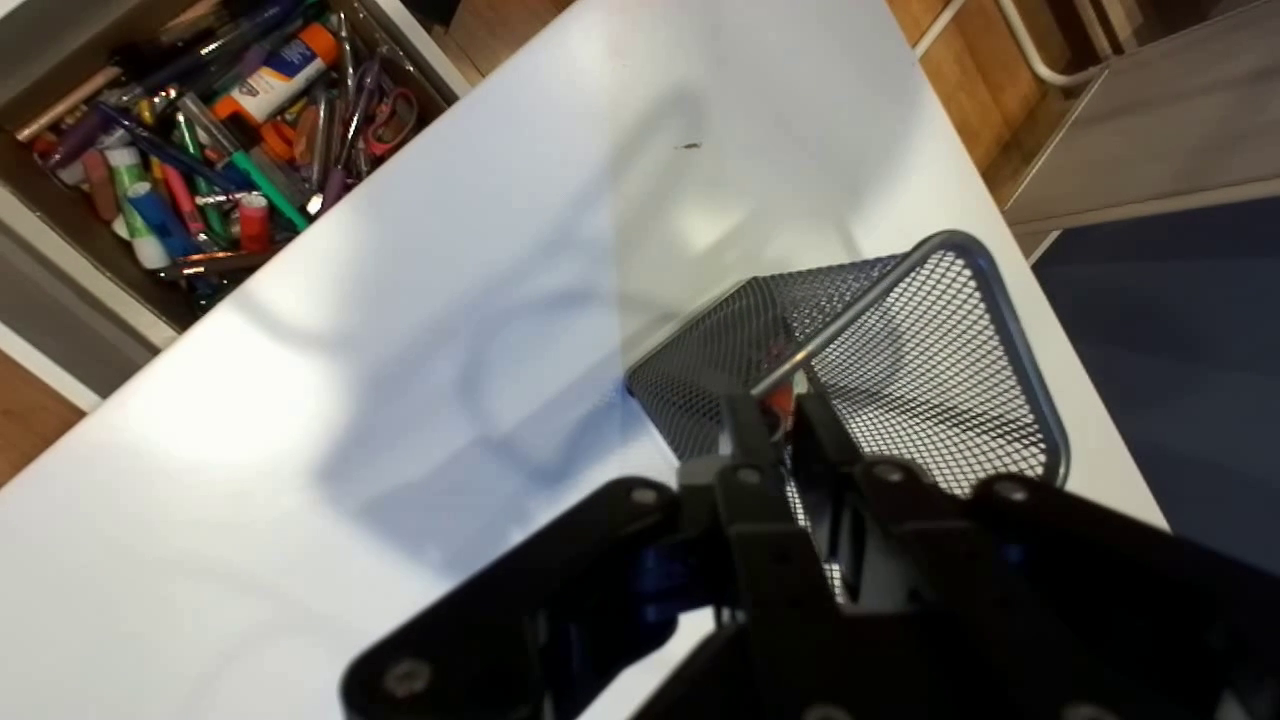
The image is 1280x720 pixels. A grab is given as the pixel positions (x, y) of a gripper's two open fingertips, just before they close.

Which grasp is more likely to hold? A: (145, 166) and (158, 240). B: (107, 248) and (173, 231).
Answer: A

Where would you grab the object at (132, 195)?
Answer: [[111, 210], [180, 198]]

